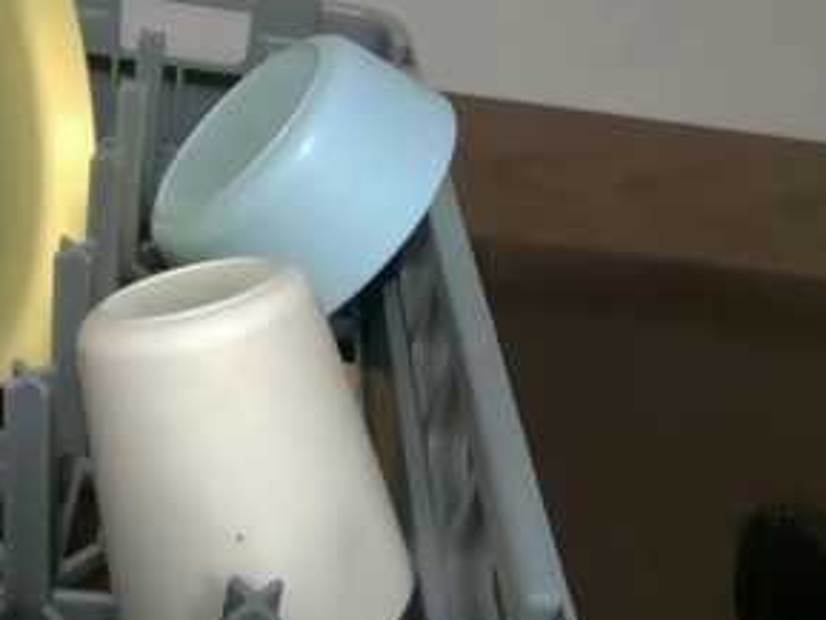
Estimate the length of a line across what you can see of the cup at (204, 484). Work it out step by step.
True size ≈ 6.4 cm
Opposite edges: (98, 503), (374, 456)
Size in pixels = sqrt((374 - 98)^2 + (503 - 456)^2) = 280 px
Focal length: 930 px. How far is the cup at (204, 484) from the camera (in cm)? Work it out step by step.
Distance = focal length * true size / size in pixels = 930 * 6.4 / 280 = 21.3 cm
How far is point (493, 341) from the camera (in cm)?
24.1
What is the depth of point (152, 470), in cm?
19.8
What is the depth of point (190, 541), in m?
0.197
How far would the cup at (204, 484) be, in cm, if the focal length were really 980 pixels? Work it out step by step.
Distance = focal length * true size / size in pixels = 980 * 6.4 / 280 = 22.4 cm
